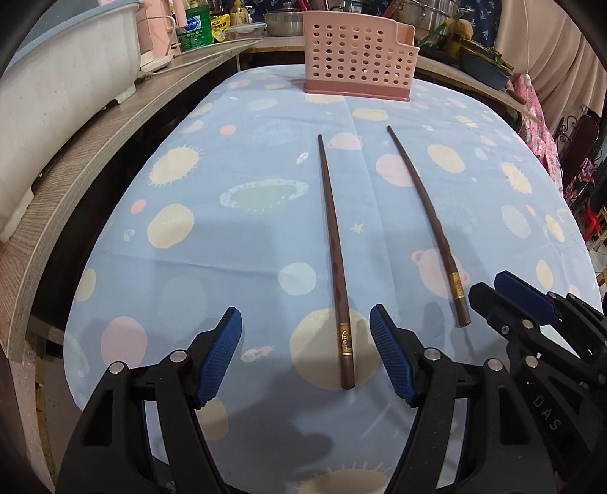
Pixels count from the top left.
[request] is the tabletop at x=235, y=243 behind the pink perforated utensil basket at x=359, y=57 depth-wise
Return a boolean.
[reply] false
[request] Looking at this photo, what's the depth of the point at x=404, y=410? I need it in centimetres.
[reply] Looks like 10.5 cm.
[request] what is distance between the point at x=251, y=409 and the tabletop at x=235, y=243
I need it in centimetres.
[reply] It comes to 11.6 cm.
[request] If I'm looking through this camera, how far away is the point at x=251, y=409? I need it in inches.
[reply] Estimated at 4.3 in.
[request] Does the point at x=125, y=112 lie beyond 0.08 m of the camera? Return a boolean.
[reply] true
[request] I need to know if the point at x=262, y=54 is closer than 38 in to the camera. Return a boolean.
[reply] true
